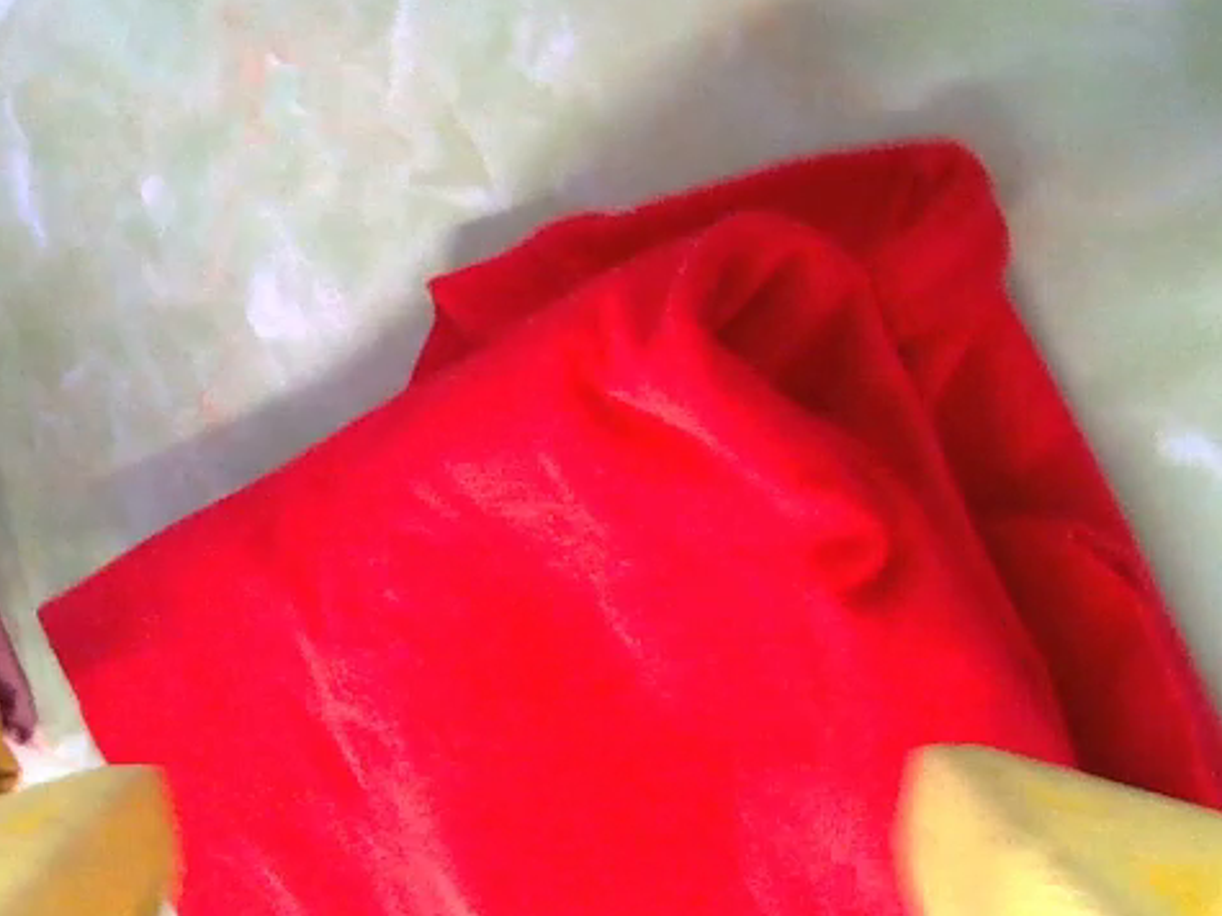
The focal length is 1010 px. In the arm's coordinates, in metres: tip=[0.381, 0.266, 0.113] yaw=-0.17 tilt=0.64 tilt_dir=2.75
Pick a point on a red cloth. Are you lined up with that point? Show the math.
Red cloth: at (531, 701)
Where the gripper would land if it went straight down: (774, 577)
Gap right in the picture ≈ -0.042 m
Gap up in the picture ≈ -0.035 m
Picture right, in the arm's axes = (cos(yaw), sin(yaw)) = (cos(-0.17), sin(-0.17)) = (0.986, -0.169)
Picture up, in the arm's axes = (-sin(yaw), cos(yaw)) = (0.169, 0.986)
Move = gap right · picture right + gap up · picture up = -0.042 · (0.986, -0.169) + (-0.035) · (0.169, 0.986) = (-0.047, -0.027) m
Goal = tip + move = (0.381, 0.266) + (-0.047, -0.027) = (0.334, 0.239) m
Distance to move = √((-0.047)² + (-0.027)²) = 0.054 m
Lined up (within 0.02 m)? 0.054 ≥ 0.02, so no
